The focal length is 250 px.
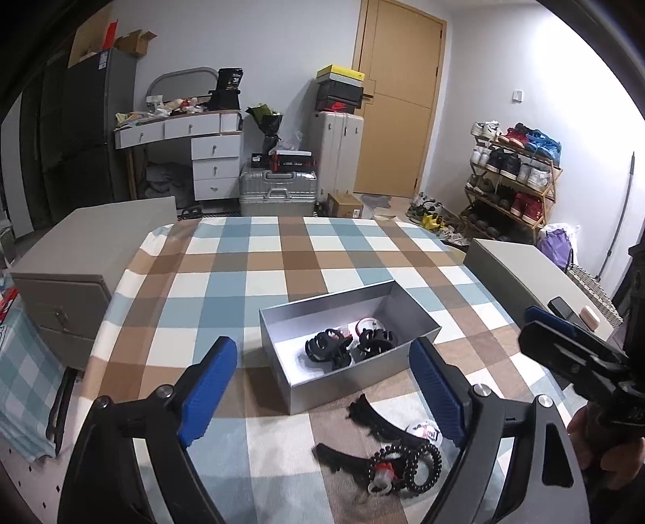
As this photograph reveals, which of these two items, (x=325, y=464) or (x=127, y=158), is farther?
(x=127, y=158)

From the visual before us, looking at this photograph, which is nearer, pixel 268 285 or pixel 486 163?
pixel 268 285

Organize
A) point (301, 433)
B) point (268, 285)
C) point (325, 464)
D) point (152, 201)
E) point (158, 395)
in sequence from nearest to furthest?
point (158, 395), point (325, 464), point (301, 433), point (268, 285), point (152, 201)

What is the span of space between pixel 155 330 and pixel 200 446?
0.567 ft

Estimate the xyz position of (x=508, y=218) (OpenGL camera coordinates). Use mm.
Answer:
(1276, 397, -1330)

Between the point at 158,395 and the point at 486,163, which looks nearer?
the point at 158,395

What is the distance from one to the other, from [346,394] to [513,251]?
603 millimetres

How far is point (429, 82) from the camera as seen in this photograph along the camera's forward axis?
1685mm

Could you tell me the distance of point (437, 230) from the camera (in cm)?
155.1

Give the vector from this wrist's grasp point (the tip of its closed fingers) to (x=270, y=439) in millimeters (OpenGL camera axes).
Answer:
(-50, -122, -65)

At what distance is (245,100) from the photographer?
5.120ft

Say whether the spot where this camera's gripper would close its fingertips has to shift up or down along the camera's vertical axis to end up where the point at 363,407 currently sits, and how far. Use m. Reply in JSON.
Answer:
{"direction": "down", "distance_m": 0.099}

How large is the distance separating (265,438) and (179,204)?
184.4cm

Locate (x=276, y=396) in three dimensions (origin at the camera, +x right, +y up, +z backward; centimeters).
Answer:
(-4.9, -12.7, -23.6)

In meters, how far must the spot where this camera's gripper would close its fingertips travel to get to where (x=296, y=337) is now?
0.18

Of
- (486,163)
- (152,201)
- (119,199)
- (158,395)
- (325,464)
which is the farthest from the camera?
(119,199)

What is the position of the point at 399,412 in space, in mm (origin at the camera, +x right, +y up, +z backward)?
(83, -149, -231)

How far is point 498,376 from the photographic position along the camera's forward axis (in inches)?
10.66

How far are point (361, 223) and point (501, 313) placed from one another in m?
0.40

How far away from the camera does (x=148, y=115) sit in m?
1.11

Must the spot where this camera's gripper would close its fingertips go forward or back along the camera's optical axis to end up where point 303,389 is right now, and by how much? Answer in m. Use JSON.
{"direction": "forward", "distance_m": 0.063}

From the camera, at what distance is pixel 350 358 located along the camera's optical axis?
272mm

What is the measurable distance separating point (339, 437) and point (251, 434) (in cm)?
8.6

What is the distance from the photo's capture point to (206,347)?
27.1 centimetres

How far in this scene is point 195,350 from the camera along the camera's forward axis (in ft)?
0.87

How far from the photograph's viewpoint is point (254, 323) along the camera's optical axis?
0.32m

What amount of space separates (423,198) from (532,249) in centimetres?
167.6
